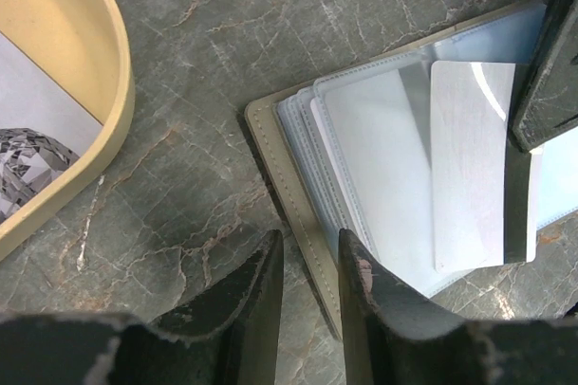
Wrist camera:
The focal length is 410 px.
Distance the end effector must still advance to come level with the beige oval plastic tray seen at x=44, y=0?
4.6 centimeters
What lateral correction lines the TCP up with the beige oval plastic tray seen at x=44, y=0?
8.2 centimeters to the left
